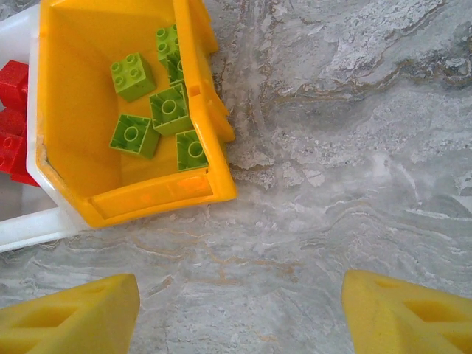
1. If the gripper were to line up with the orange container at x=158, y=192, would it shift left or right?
left
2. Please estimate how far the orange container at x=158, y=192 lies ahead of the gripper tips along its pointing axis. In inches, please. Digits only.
4.3
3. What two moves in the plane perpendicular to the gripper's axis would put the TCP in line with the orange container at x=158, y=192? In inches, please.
left: 2.2, down: 1.0
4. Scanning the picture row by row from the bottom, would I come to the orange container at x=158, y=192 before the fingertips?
no
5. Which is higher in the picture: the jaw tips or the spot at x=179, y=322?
the jaw tips
